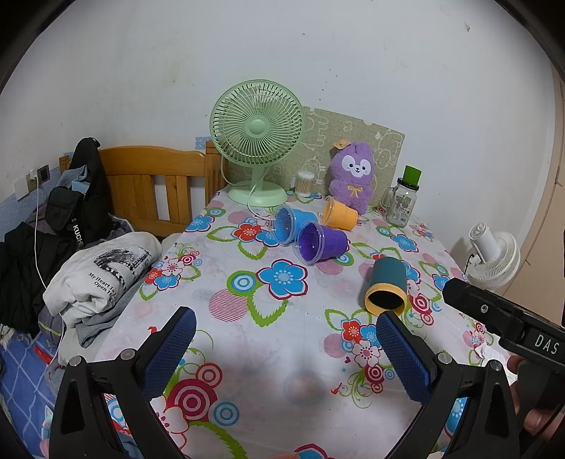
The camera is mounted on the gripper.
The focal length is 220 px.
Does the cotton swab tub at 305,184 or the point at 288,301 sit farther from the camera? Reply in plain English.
Comparing how far the cotton swab tub at 305,184 and the point at 288,301 are from the camera, the farther is the cotton swab tub at 305,184.
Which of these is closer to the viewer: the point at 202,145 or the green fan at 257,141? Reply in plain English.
From the camera's viewpoint, the closer of the point at 202,145 and the green fan at 257,141 is the green fan at 257,141.
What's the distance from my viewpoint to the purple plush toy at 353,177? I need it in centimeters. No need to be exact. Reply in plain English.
The estimated depth of the purple plush toy at 353,177 from the camera is 59 centimetres.
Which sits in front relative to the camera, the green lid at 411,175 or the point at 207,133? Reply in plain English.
When the green lid at 411,175 and the point at 207,133 are compared by distance to the camera, the closer is the green lid at 411,175.
